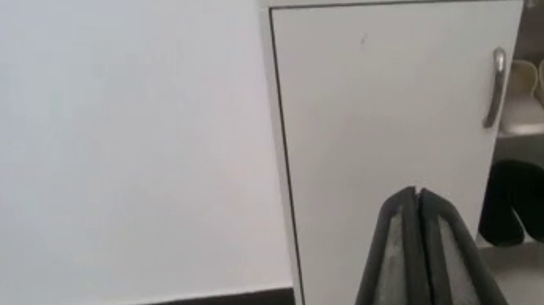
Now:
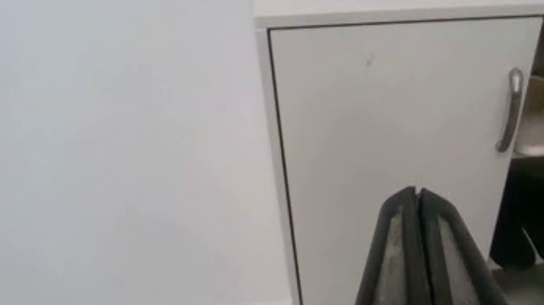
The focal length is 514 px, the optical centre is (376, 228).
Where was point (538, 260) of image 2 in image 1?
[527, 238]
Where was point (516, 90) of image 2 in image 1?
[500, 69]
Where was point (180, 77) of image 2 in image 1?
[185, 62]
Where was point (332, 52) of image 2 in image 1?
[329, 31]
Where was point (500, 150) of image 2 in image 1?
[486, 126]
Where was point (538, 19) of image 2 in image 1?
[519, 1]
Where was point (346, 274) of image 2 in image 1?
[343, 245]
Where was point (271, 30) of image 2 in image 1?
[272, 9]
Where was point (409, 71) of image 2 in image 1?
[400, 50]
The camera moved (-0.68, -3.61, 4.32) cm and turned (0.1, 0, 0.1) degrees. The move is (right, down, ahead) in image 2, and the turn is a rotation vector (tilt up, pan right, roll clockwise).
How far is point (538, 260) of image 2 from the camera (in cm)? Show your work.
Same point in image 1: (527, 238)
Lens distortion: small
Corrected for the turn = (527, 238) rotated by (-0.1, 0, -0.1) degrees = (527, 239)
Shift in y = 239 - 260 = -21 px
Pixels from centre = 239 - 228 = 11 px
Depth = (focal length * move down - pixels from centre * move ahead) / shift = (514 * (-3.61) - 11 * 4.32) / (-21) = (-1855.54 - 47.52) / (-21) = -1903.06 / (-21) = 90.6 cm
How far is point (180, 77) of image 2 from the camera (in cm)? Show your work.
Same point in image 1: (185, 62)
Lens distortion: small
Corrected for the turn = (185, 62) rotated by (-0.1, 0, -0.1) degrees = (185, 63)
Shift in y = 63 - 77 = -14 px
Pixels from centre = 63 - 228 = -165 px
Depth = (focal length * move down - pixels from centre * move ahead) / shift = (514 * (-3.61) - (-165) * 4.32) / (-14) = (-1855.54 - (-712.8)) / (-14) = -1142.74 / (-14) = 81.6 cm
